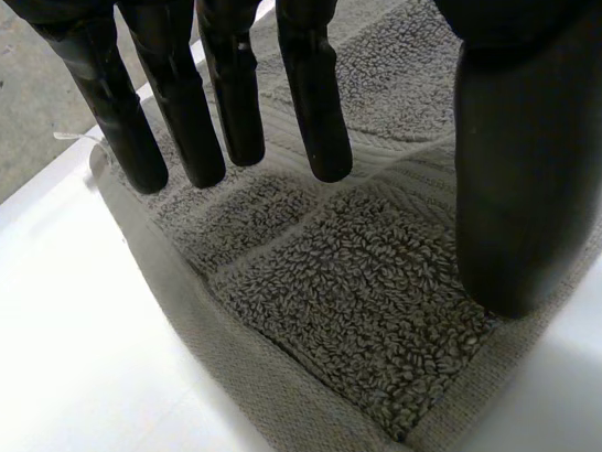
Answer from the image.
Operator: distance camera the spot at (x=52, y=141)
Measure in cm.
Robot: 57.0 centimetres
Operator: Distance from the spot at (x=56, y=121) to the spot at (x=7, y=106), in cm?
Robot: 5.5 centimetres
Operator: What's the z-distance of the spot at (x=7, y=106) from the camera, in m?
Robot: 0.534 metres
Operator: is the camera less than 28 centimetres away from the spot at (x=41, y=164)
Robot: no
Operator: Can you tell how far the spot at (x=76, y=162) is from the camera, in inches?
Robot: 20.1 inches
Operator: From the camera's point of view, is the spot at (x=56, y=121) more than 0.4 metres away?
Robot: yes
